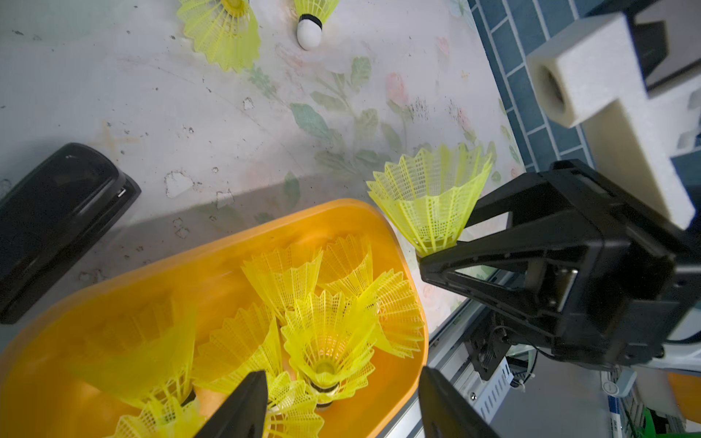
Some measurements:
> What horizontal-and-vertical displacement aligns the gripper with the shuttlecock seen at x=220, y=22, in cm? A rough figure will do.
left 11, up 15
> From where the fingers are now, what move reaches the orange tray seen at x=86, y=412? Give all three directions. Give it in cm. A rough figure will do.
left 15, down 7, forward 2
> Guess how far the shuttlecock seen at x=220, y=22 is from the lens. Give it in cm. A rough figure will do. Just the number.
23
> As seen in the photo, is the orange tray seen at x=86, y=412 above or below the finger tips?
below
